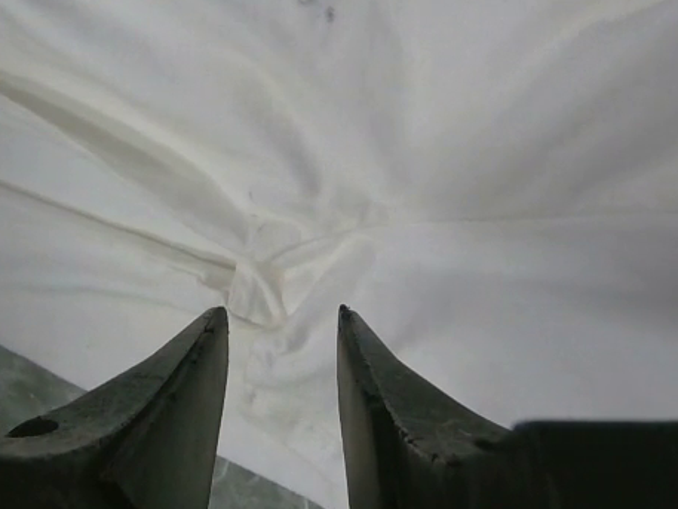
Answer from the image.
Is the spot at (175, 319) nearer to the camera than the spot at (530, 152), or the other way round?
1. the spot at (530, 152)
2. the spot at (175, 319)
1
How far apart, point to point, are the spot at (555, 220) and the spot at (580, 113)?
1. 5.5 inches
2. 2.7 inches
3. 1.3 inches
3
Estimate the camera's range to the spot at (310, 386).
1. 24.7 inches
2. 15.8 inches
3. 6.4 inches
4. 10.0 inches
4
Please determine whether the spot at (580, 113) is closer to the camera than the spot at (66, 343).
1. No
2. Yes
2
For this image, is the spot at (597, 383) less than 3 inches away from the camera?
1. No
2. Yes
1
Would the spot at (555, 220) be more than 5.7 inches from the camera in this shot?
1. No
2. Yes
2
